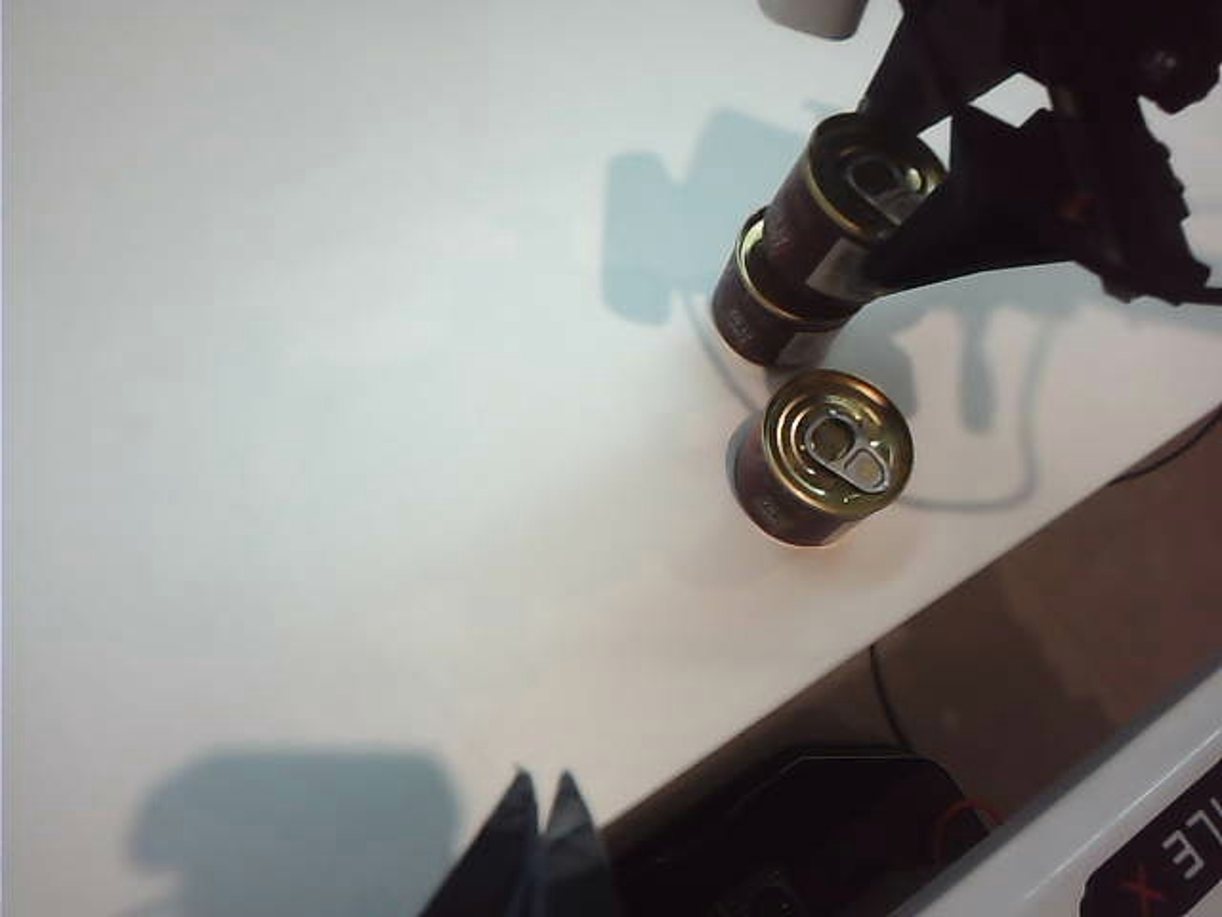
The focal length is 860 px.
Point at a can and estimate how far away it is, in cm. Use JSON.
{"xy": [825, 457], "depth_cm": 29.1}
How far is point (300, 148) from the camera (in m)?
0.34
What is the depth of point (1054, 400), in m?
0.36
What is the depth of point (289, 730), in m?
0.26
